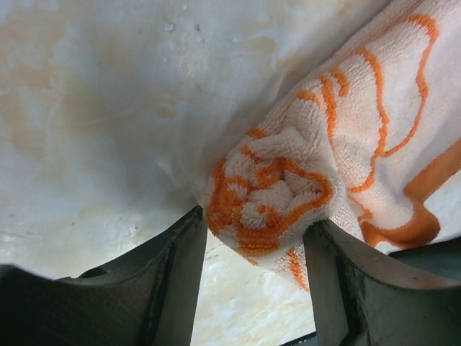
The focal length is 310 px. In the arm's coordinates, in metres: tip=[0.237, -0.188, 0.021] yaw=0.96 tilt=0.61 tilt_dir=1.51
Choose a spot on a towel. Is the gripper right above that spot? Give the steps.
Towel: pixel (390, 117)
Going straight down, the gripper lands at: (253, 213)
Gap right in the picture ≈ 0.081 m
Gap up in the picture ≈ 0.035 m
Picture right, in the arm's axes = (cos(yaw), sin(yaw)) = (cos(0.96), sin(0.96)) = (0.574, 0.819)
Picture up, in the arm's axes = (-sin(yaw), cos(yaw)) = (-0.819, 0.574)
Move = gap right × picture right + gap up × picture up = 0.081 × (0.574, 0.819) + 0.035 × (-0.819, 0.574) = (0.018, 0.086) m
New position = tip + move = (0.237, -0.188) + (0.018, 0.086) = (0.255, -0.102) m
Distance to move = √(0.018² + 0.086²) = 0.088 m
Lined up (within 0.02 m)? 0.088 ≥ 0.02, so no
